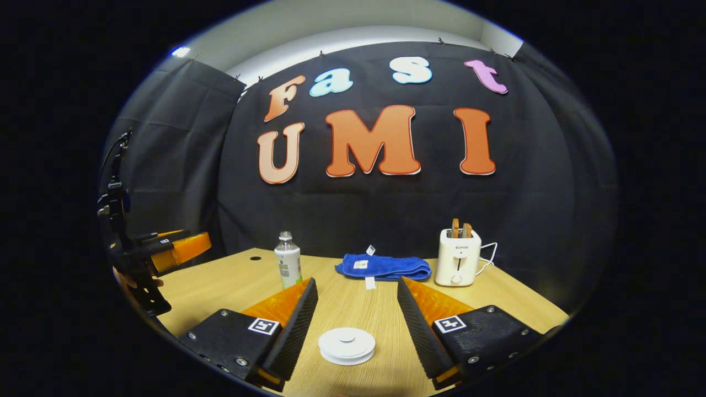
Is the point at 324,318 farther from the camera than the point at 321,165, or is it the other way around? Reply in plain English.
That's the point at 321,165.

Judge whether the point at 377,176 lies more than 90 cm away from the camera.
no

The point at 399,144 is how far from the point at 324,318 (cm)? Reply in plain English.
I get 63.7 cm.

